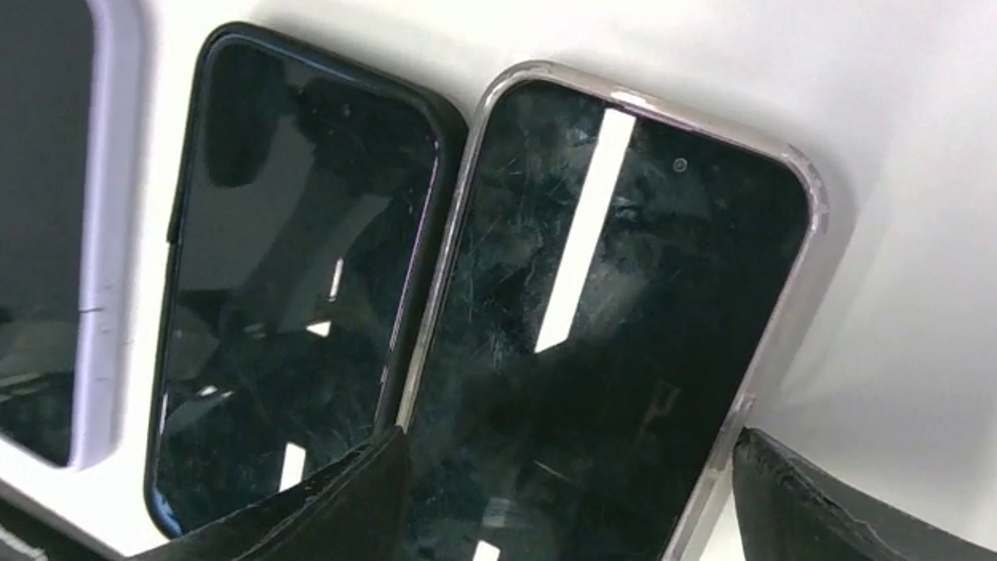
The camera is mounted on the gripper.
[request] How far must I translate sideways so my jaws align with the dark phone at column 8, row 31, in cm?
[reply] 15.1 centimeters to the left
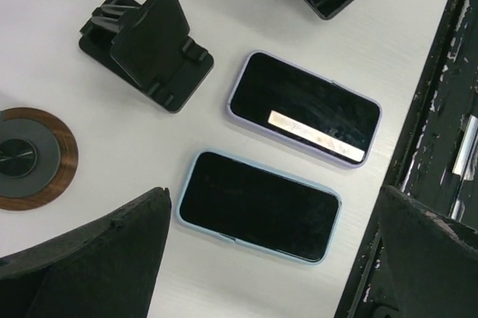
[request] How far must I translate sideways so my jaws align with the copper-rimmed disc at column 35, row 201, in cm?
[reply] 21.5 centimeters to the left
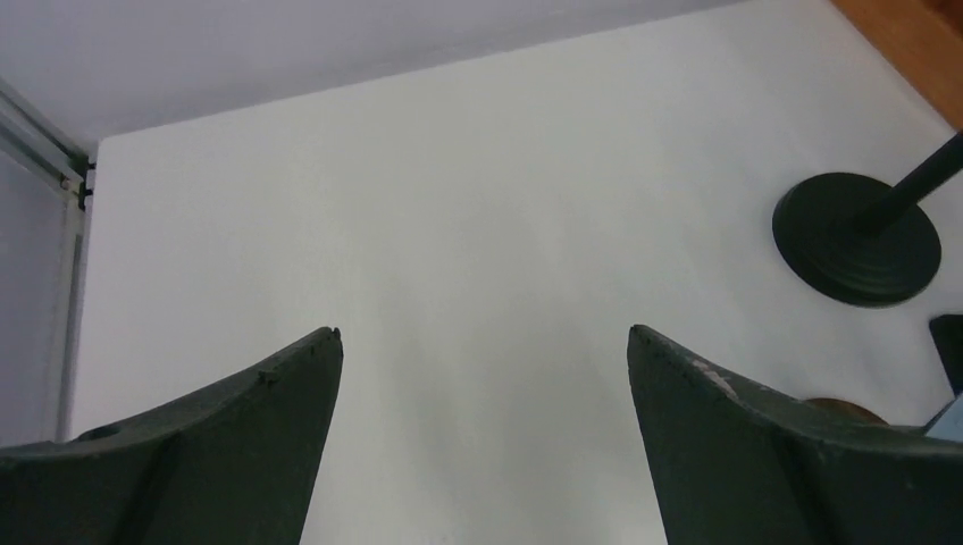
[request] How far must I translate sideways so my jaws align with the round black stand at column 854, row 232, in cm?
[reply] 26.8 centimeters to the right
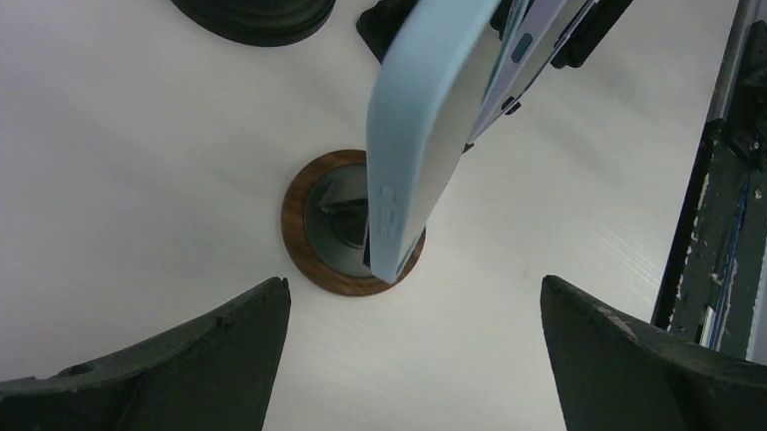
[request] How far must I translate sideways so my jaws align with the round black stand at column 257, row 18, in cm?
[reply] 9.3 centimeters to the left
